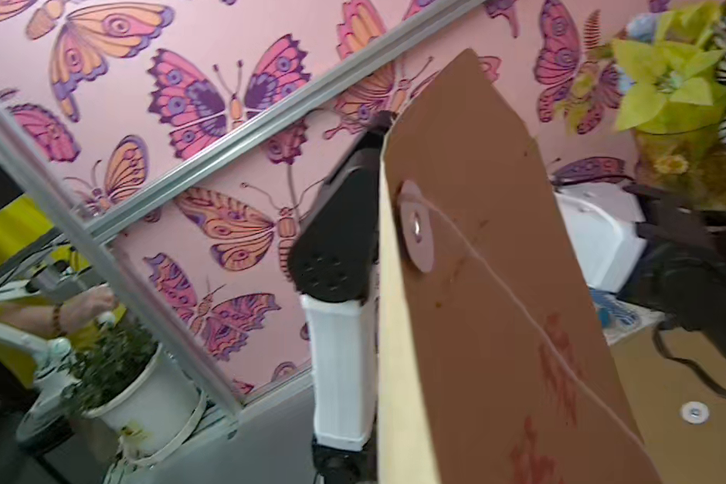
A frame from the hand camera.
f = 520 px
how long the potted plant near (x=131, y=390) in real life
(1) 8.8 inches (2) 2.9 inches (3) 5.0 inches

(1) 8.8 inches

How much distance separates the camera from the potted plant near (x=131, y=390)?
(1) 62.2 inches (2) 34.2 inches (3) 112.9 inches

(2) 34.2 inches

